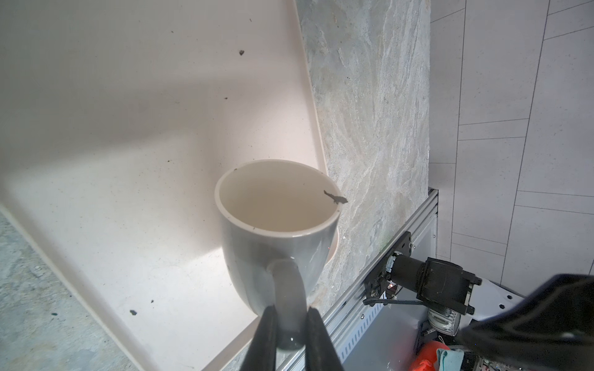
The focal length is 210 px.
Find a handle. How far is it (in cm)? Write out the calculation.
Position in the image: (288, 289)
Endpoints: (275, 306), (306, 301)
Size in pixels = √((306 - 275)² + (306 - 301)²) = 31 px
Physical size ≈ 1.3 cm
Depth = focal length × physical size / size in pixels = 210 × 1.3 / 31 = 8.8 cm
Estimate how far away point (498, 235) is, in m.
0.58
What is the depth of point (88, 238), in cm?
15.2
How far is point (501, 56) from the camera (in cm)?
45.0
